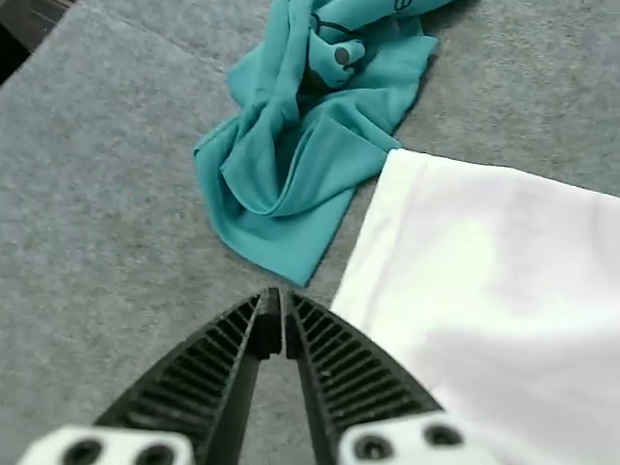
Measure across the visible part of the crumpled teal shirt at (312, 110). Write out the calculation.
Actual size ≈ 10.8 cm
Opposite edges: (232, 69), (389, 150)
Apparent size = √((389 − 232)² + (150 − 69)²) = 177 px
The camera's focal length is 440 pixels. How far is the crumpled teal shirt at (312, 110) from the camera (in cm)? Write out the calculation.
Depth = focal length × actual size / apparent size = 440 × 10.8 / 177 = 26.8 cm
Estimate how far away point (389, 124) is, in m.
0.26
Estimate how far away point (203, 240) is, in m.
0.27
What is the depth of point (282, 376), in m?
0.23
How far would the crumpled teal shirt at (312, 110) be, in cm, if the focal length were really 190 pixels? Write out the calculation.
Depth = focal length × actual size / apparent size = 190 × 10.8 / 177 = 11.6 cm
